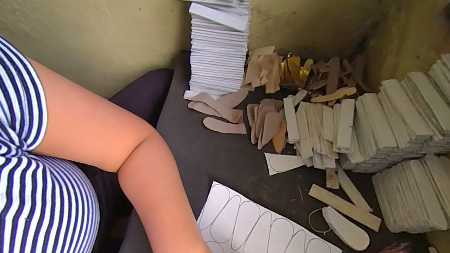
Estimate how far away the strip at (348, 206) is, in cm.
34.1
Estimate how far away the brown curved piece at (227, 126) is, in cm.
41.6
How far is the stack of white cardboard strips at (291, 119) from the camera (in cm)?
42.5
